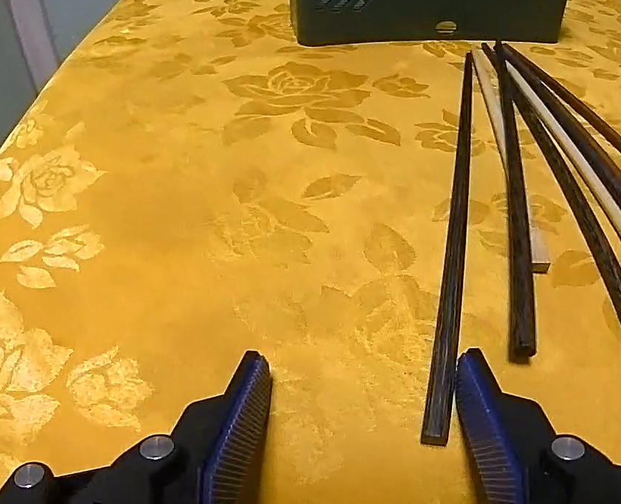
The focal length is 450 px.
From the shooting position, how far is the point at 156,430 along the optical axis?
0.393 feet

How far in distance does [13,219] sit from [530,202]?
9.43 inches

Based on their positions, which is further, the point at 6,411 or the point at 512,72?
the point at 512,72

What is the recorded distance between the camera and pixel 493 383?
0.097 metres

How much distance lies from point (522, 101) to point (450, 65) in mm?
58

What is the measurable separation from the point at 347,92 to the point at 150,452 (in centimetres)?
21.1

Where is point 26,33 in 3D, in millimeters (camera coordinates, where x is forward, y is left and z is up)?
(851, 716, 525)

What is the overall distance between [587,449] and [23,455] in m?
0.154

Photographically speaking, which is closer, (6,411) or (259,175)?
(6,411)

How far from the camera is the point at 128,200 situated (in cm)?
18.8

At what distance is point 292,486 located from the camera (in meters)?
0.108

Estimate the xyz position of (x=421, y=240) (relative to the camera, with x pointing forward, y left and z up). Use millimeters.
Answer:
(162, -41, 4)

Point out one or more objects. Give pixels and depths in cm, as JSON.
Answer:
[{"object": "yellow tablecloth", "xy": [160, 224], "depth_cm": 17.6}]

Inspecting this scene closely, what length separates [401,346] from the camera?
0.134 metres

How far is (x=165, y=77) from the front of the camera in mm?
268

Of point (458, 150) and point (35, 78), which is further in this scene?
point (35, 78)

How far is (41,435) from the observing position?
11.8 cm

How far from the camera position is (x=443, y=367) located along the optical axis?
0.126m
